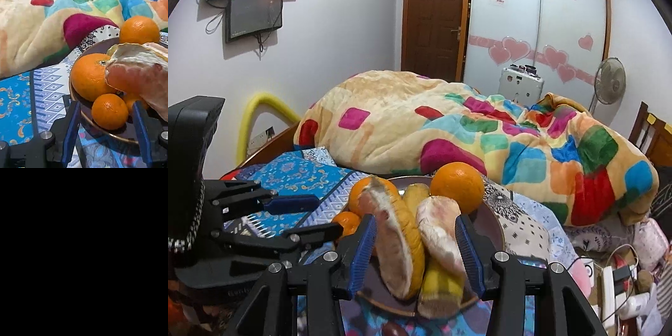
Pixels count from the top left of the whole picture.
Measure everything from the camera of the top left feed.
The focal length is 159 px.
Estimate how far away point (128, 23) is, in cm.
23.1
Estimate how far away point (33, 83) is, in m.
0.22
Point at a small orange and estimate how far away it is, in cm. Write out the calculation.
Location: (110, 111)
Endpoints: (92, 104), (127, 119)
Size in pixels = sqrt((127 - 92)**2 + (119 - 104)**2) = 38 px
True size ~ 3.7 cm
Distance = focal length * true size / size in pixels = 159 * 3.7 / 38 = 15.5 cm
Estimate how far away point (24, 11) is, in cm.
41.5
